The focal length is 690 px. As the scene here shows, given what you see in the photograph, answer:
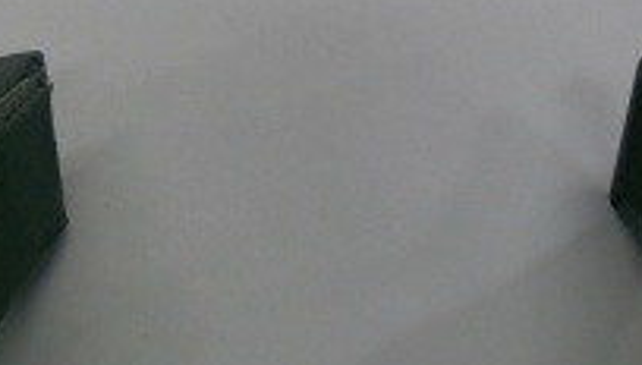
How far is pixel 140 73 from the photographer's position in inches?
4.46

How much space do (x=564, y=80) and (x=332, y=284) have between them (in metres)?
0.055

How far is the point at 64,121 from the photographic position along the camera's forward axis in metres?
0.108

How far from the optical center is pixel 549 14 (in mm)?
125

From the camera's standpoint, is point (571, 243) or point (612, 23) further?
point (612, 23)

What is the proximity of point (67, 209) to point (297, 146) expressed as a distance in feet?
0.118

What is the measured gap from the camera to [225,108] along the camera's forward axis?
0.364 ft

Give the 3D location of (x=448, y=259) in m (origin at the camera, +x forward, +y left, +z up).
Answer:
(0.101, -0.018, -0.011)

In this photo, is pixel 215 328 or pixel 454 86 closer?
pixel 215 328

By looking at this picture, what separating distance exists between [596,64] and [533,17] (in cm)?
1.4

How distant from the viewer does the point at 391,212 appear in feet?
0.342

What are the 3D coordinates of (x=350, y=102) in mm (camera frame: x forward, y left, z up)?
(113, -5, 13)

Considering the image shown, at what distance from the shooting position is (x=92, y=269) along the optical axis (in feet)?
0.319

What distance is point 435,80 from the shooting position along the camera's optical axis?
11.6 cm

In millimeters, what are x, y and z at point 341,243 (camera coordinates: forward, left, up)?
(101, -3, -9)

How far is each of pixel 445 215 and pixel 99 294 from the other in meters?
0.051

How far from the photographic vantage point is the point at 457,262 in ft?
0.332

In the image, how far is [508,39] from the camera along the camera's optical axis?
121mm

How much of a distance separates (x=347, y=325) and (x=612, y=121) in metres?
0.056
